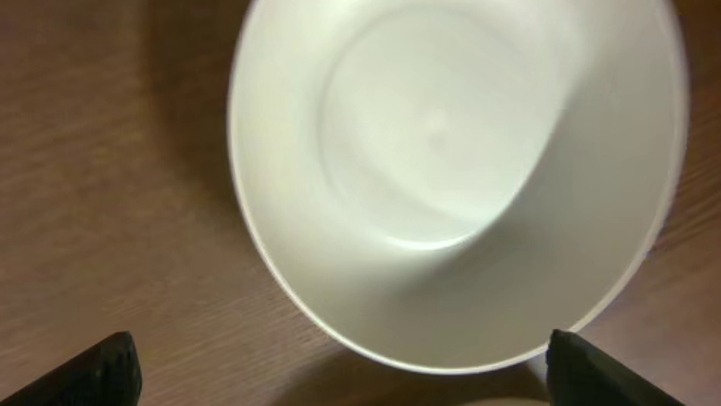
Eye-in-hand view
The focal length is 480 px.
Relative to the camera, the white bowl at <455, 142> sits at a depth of 0.235 meters.
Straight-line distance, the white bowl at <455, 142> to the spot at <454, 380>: 0.123 meters.
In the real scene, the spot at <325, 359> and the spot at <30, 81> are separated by 0.173 meters, point to point.
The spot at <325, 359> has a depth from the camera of 0.230 meters.
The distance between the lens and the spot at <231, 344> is 0.214 meters.
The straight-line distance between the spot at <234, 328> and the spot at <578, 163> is 0.183 meters.
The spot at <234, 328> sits 0.214 meters from the camera.
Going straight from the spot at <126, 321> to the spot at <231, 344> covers 0.046 meters.
